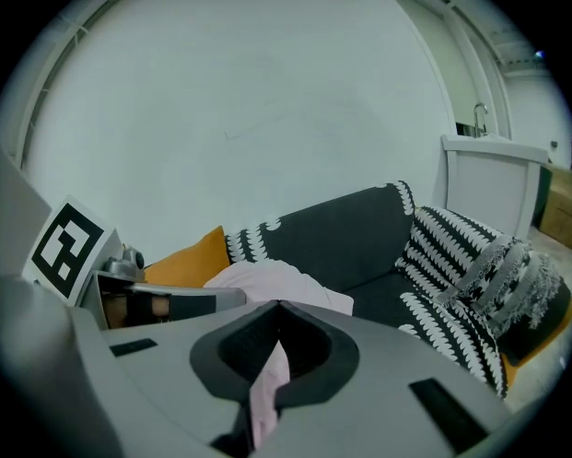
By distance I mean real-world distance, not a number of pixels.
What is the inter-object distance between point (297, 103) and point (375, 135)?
0.906ft

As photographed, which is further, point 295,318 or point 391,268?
point 391,268

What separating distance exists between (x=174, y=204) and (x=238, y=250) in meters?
0.282

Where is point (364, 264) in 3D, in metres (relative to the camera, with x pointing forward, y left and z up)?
(0.419, -0.258, -0.115)

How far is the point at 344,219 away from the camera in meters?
0.391

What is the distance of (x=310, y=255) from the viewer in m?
0.402

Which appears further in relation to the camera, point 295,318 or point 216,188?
point 216,188

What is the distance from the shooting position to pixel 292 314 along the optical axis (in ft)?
0.276

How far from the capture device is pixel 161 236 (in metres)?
0.426

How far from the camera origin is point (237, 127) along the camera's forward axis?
1.116 feet

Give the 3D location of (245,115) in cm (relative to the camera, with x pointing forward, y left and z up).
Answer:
(33.0, 11.5, 32.7)

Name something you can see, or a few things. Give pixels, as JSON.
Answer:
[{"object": "cloth", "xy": [280, 280]}]

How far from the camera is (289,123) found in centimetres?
34.9

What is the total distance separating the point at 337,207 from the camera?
1.274ft

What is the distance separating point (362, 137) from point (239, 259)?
53.8 centimetres

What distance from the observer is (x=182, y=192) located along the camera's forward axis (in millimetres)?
385

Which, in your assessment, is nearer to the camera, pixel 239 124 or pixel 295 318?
pixel 295 318

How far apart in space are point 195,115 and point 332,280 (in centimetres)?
67.0
